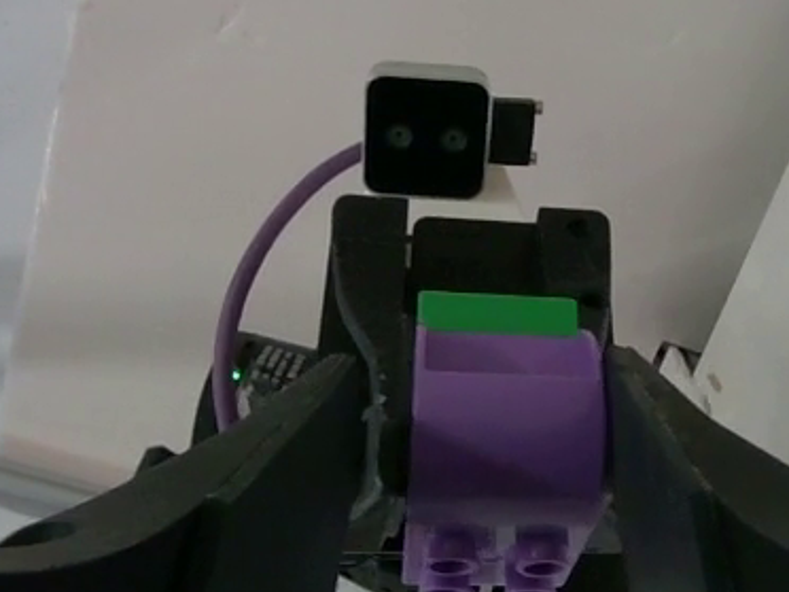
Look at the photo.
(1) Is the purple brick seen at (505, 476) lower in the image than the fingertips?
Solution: yep
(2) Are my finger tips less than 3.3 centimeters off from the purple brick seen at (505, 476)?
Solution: yep
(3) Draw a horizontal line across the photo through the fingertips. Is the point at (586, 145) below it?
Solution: nope
